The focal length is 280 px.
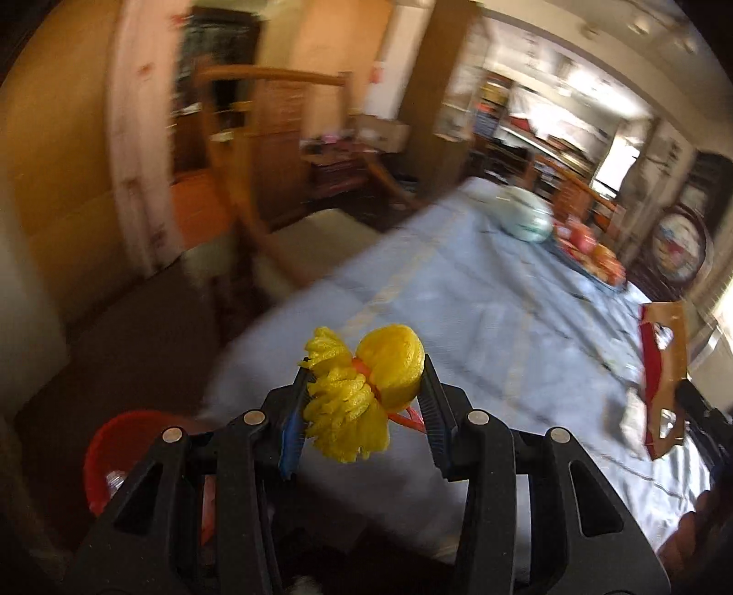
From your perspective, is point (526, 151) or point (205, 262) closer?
point (205, 262)

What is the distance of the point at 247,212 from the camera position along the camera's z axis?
1.526ft

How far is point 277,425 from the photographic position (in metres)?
0.072

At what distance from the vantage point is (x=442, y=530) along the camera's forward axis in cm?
13.2

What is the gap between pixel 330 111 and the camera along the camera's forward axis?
1.861 m

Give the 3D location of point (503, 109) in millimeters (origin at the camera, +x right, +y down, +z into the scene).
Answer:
(2461, -3343, 3811)

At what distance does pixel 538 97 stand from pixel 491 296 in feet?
17.594

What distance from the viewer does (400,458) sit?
0.506ft

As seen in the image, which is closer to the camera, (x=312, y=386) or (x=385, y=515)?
(x=312, y=386)

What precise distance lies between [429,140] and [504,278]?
2.202 meters

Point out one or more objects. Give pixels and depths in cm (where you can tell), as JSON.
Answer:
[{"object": "yellow foam-net wrapper", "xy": [367, 389]}, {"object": "wooden chair", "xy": [257, 206]}, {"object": "blue-clothed table", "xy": [481, 321], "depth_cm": 29.0}, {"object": "red bin", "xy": [115, 440]}]

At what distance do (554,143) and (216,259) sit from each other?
17.017 feet

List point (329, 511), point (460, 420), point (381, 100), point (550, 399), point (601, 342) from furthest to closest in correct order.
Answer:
point (381, 100)
point (601, 342)
point (550, 399)
point (329, 511)
point (460, 420)

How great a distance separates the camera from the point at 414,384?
0.322ft

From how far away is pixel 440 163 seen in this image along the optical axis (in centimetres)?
218.8

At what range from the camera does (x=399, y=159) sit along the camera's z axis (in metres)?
2.307

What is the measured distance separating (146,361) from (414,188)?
2.292 metres

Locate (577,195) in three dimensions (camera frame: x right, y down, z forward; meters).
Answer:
(1.033, -0.493, 1.036)
